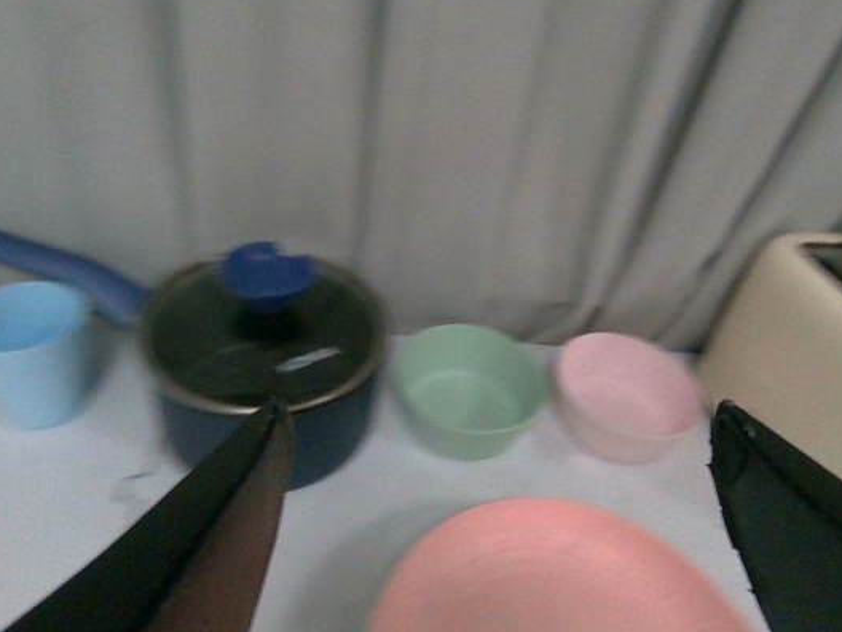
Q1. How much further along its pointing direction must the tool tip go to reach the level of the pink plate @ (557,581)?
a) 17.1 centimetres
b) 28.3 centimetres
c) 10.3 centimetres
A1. a

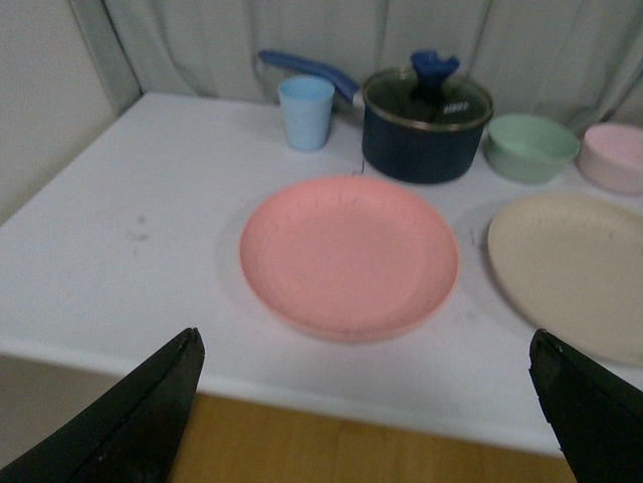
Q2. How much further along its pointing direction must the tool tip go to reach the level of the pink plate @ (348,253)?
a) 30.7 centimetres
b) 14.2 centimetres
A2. a

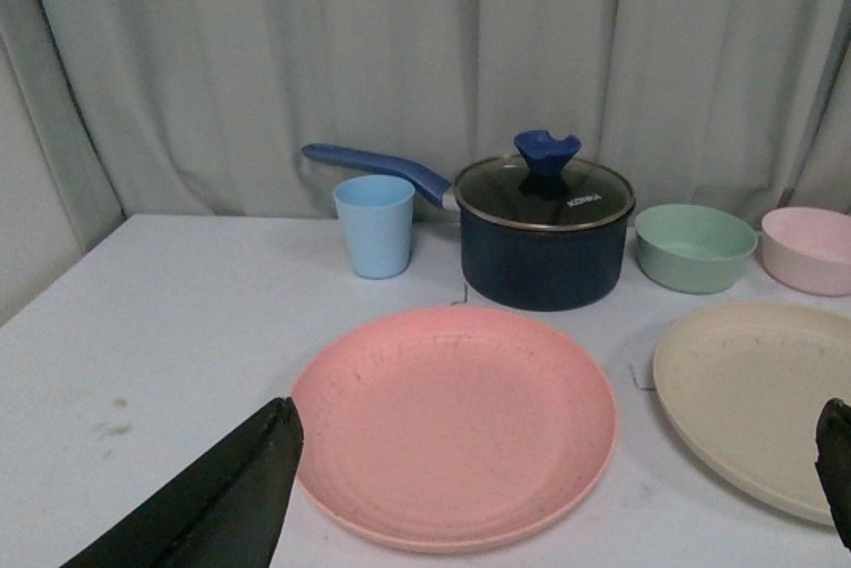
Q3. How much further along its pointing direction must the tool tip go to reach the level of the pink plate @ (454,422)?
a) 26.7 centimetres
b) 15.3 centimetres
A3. a

